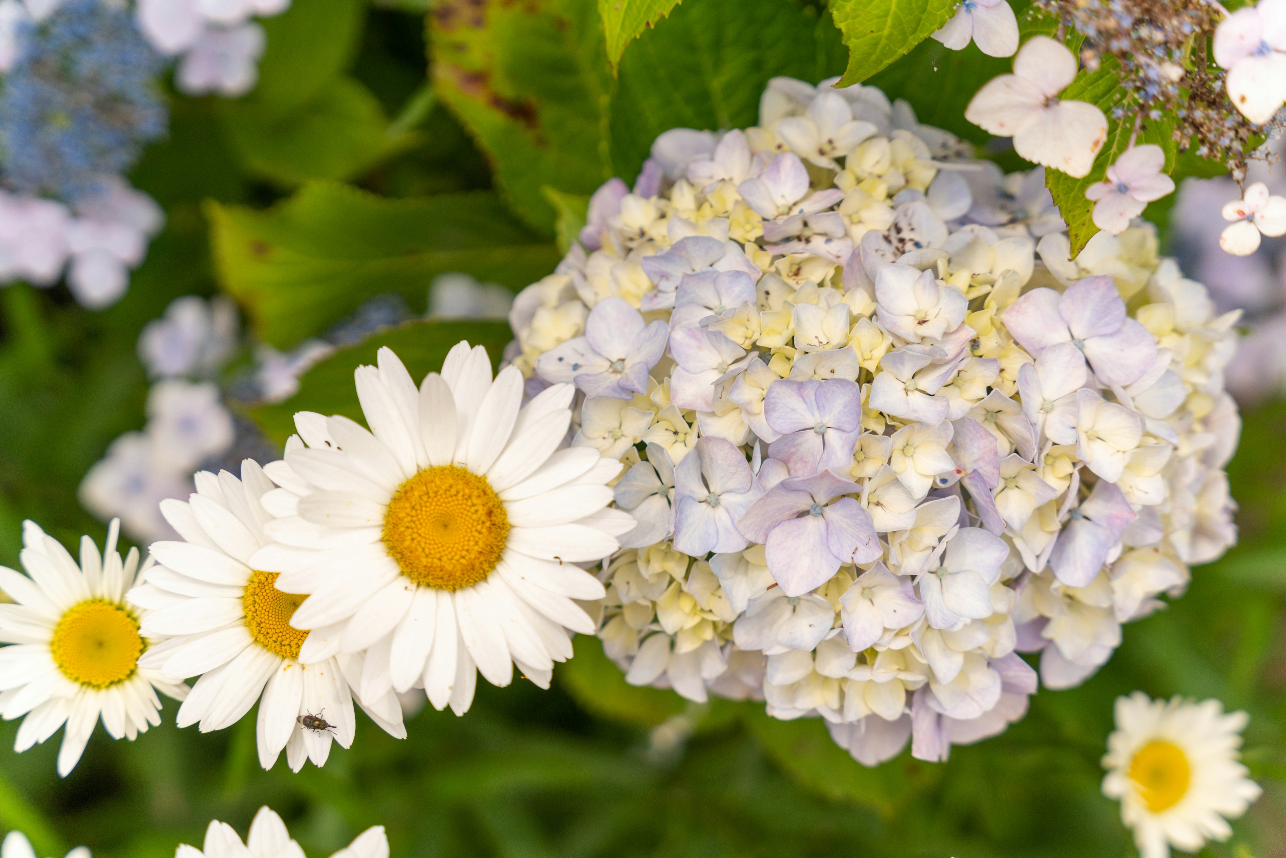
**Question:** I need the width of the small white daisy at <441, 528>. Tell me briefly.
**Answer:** About 2.7 inches.

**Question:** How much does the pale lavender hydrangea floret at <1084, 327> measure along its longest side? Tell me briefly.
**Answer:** Around 1.1 inches, longest side.

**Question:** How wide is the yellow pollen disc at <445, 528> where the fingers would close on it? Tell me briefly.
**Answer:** Best guess: 0.9 inches.

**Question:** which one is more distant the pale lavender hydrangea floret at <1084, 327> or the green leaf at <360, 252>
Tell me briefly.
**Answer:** The green leaf is the farther one.

